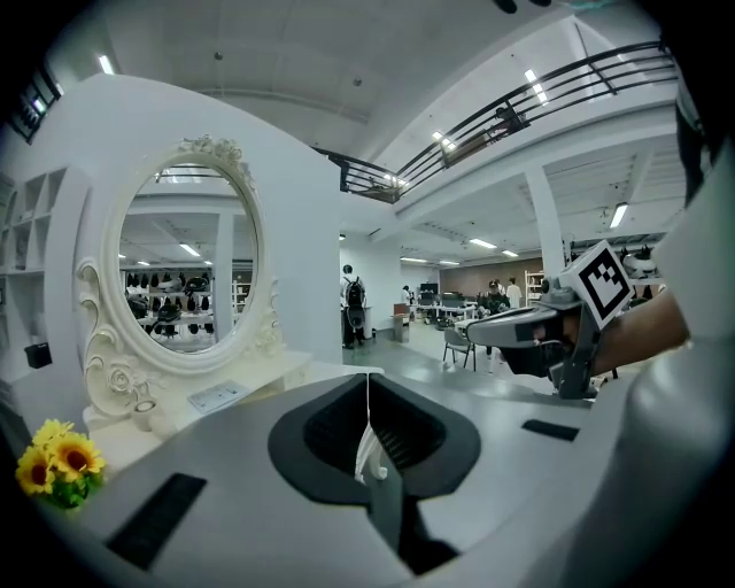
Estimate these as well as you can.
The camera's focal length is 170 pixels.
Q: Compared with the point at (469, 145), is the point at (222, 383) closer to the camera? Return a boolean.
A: true
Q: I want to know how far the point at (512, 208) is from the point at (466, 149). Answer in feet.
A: about 4.6 feet
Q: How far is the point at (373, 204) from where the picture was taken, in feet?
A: about 10.2 feet
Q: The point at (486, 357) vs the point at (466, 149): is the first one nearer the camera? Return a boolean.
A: false
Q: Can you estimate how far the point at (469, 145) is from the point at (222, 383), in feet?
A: about 12.5 feet
